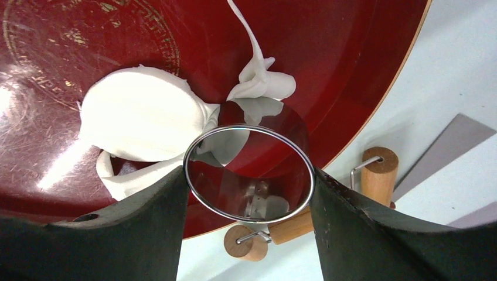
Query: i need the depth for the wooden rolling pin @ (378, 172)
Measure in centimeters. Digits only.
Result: 21.4
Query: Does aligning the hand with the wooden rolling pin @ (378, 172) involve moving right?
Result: yes
